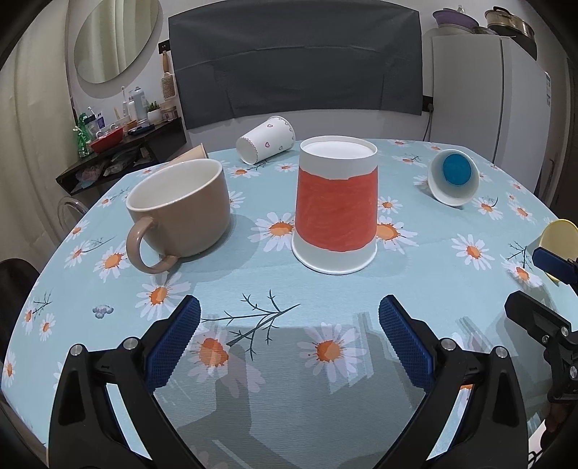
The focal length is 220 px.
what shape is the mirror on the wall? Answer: it looks round or oval, though the top is cut off by the edge of the photo.
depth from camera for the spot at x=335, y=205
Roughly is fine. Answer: 14 cm.
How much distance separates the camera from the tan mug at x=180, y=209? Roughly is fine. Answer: 15 cm.
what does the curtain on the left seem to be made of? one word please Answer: fabric
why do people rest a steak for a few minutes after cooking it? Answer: resting helps the meat hold onto its juices when you cut into it.
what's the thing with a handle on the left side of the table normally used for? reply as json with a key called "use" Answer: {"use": "drinking hot drinks like coffee or tea"}
